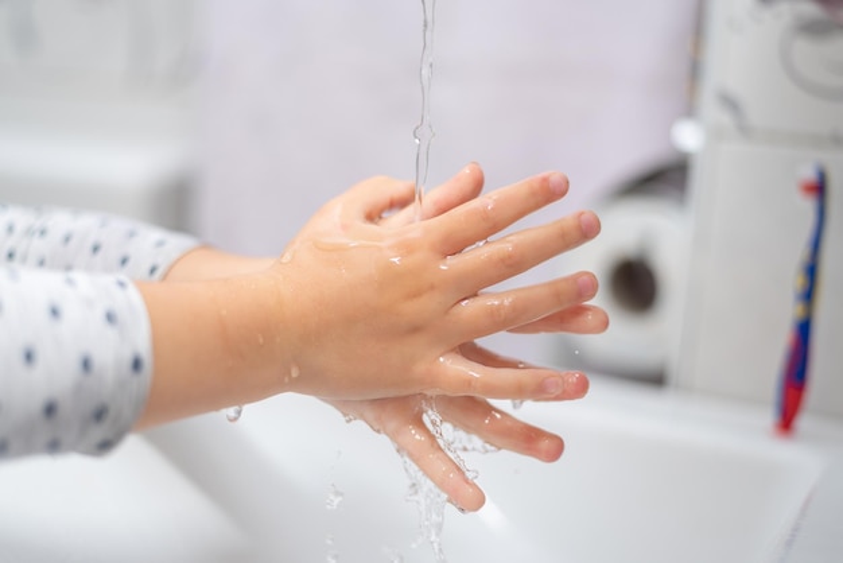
Let me know the depth of the toothbrush located at x=801, y=313. (in mm)
806mm
Less than 400mm from the camera: is that where pixel x=827, y=74 is? True or false?
False
Need depth of pixel x=698, y=365 from the camera. (in mm)
888mm
Give me the range from the camera to pixel x=356, y=470. (in mm)
818mm
Calculate the distance from pixel x=72, y=414 to the toothbrush located at x=801, y=313. (in mm)
428mm
Estimate the distance between the camera and pixel x=72, y=414. (in mm)
541mm
